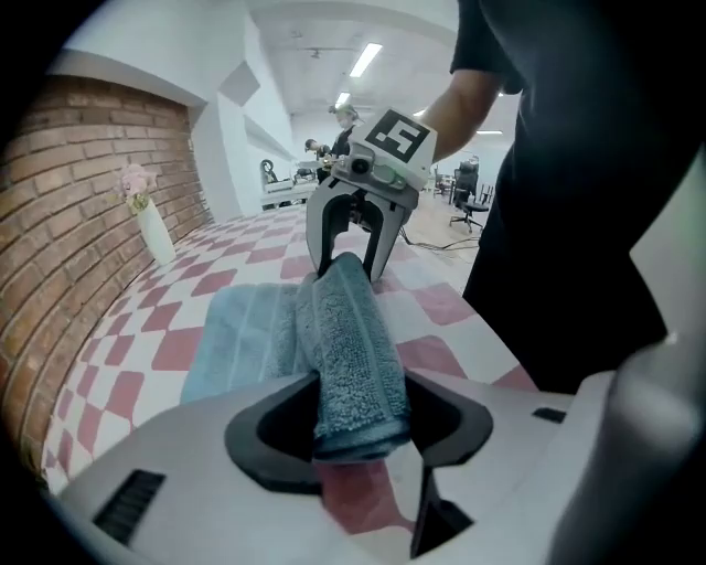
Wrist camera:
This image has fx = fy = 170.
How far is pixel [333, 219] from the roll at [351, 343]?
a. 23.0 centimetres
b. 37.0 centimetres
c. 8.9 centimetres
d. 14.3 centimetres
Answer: d. 14.3 centimetres
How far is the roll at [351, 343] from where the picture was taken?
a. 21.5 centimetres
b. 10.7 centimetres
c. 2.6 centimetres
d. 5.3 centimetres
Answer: b. 10.7 centimetres
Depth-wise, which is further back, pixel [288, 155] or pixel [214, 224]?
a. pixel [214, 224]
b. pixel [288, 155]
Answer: b. pixel [288, 155]
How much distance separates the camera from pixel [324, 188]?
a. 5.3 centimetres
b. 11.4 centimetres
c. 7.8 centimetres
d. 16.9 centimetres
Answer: d. 16.9 centimetres
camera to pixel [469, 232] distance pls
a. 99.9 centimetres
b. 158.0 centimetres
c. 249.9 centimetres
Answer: c. 249.9 centimetres
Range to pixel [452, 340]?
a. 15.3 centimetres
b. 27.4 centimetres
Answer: a. 15.3 centimetres
